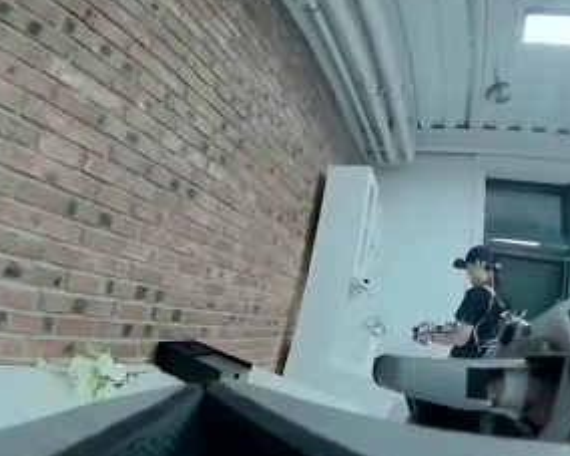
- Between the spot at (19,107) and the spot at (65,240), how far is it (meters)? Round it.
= 0.32
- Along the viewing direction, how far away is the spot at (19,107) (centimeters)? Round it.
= 46
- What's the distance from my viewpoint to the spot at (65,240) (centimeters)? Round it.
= 59
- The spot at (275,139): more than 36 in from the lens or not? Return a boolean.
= True
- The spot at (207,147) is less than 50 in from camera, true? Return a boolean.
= True
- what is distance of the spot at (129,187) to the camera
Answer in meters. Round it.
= 0.75
